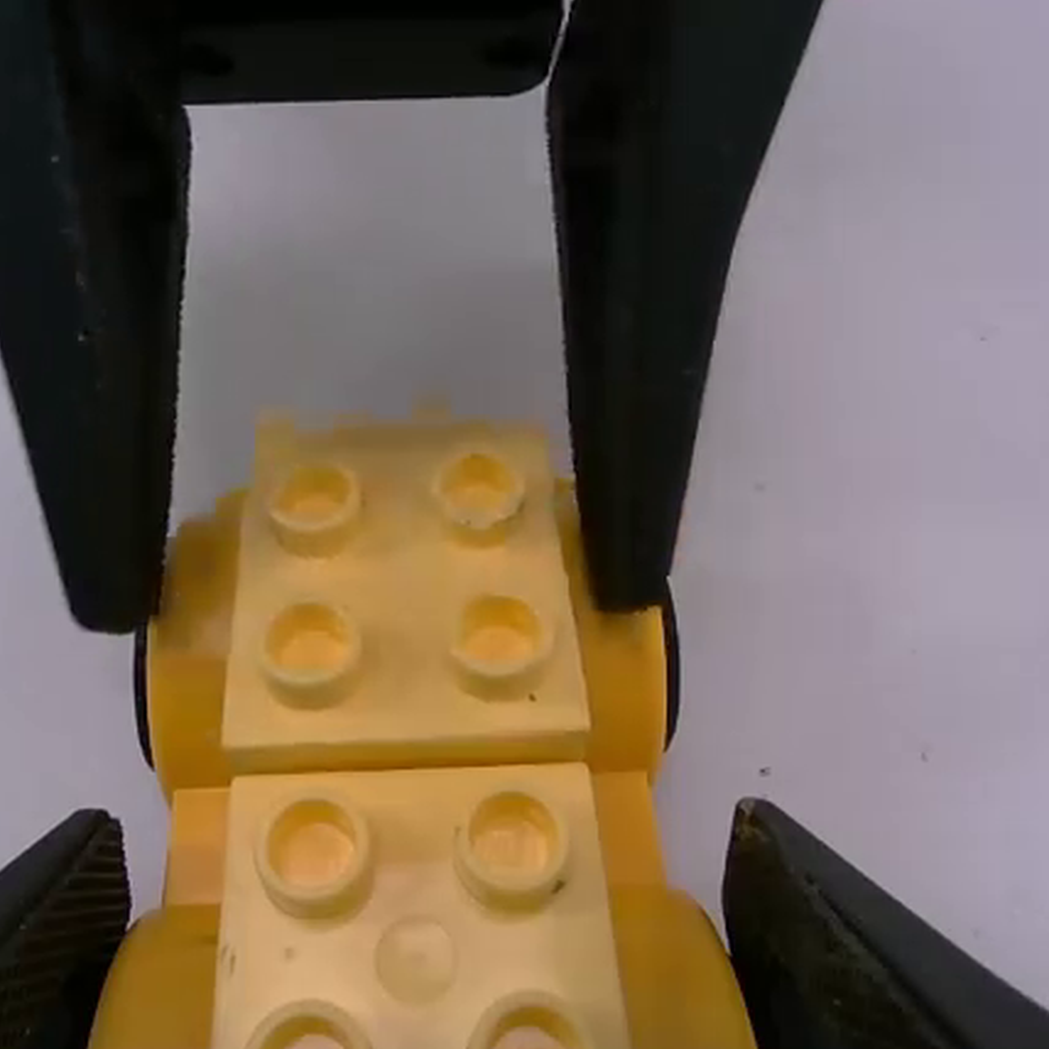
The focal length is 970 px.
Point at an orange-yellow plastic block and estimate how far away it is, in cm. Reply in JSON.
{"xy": [420, 920], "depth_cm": 7.6}
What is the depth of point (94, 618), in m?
0.090
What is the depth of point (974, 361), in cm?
16.9
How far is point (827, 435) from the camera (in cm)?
16.0
